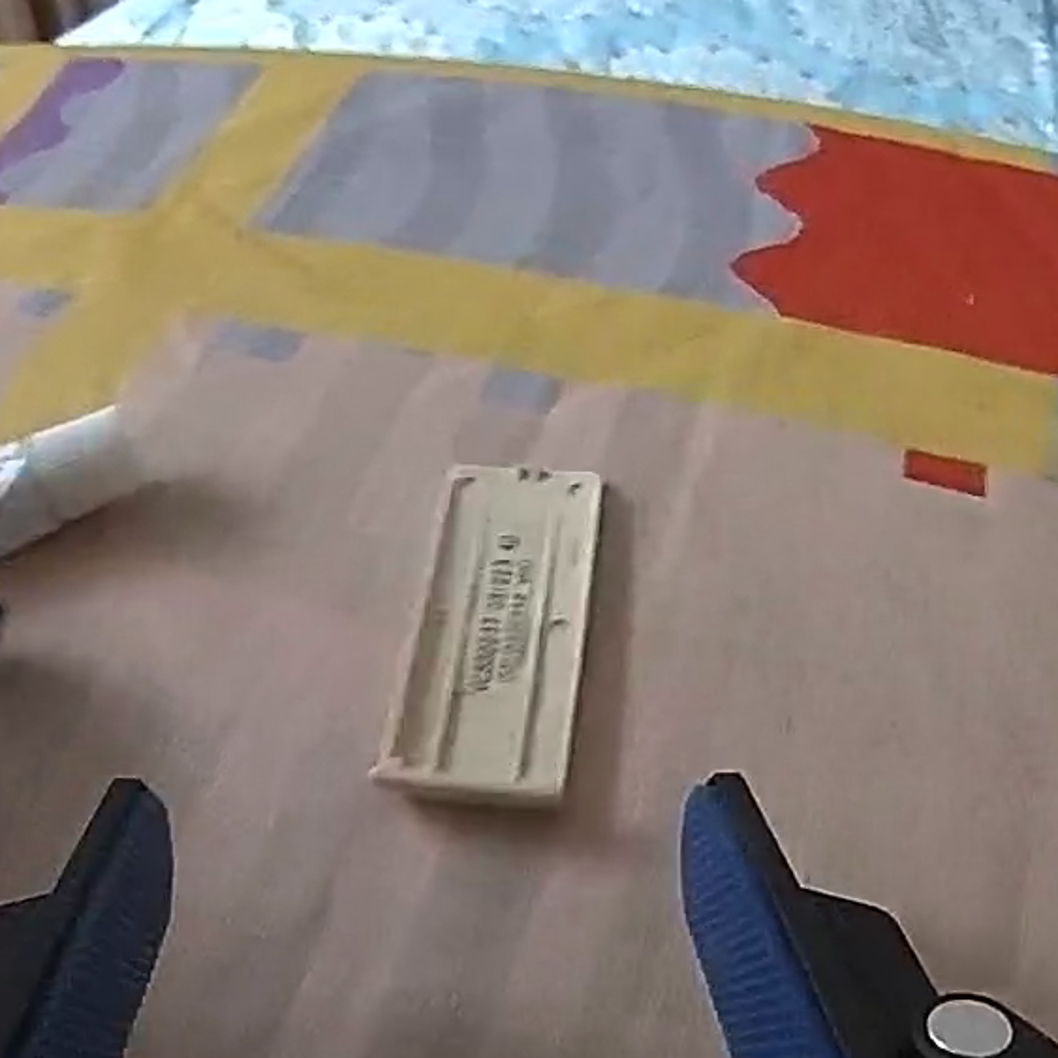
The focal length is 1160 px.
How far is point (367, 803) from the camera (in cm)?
14.6
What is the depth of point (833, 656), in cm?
15.1
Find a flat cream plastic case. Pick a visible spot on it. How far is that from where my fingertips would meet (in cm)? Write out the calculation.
Where the fingertips would meet: at (455, 852), depth ≈ 12.9 cm
Flat cream plastic case: at (493, 637), depth ≈ 15.8 cm
Forward = object depth − fingertip depth = 15.8 − 12.9 = 2.9 cm
Right of the fingertips ≈ 0.5 cm
Down from the fingertips ≈ -2.2 cm
Total distance = √(forward² + right² + down²) = √(2.9² + 0.5² + (-2.2)²) = 3.7 cm
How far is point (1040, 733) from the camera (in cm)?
13.9
